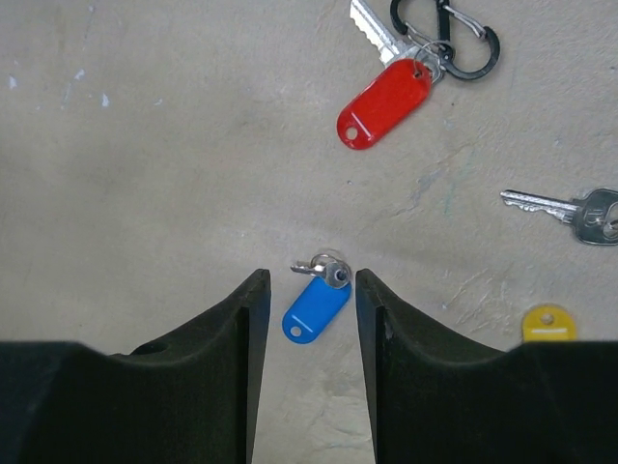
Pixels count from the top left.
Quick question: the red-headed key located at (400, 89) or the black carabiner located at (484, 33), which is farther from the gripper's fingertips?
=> the black carabiner
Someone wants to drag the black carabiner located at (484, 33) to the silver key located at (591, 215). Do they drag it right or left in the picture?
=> right
